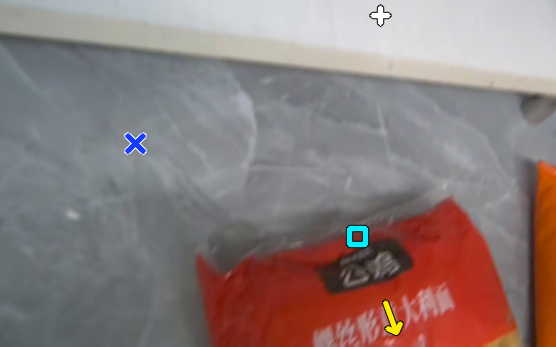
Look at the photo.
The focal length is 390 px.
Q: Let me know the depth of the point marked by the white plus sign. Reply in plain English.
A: Maybe 24.2 centimeters.
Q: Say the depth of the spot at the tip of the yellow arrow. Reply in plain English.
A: Estimated at 17.2 centimeters.
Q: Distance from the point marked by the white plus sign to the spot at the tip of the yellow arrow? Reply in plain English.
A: ~17.4 centimeters
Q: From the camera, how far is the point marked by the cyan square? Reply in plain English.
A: Somewhere near 20.7 centimeters.
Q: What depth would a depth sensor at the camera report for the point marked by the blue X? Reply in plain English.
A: 24.8 centimeters or so.
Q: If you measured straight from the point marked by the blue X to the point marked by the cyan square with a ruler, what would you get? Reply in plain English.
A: They're about 13.5 centimeters apart.
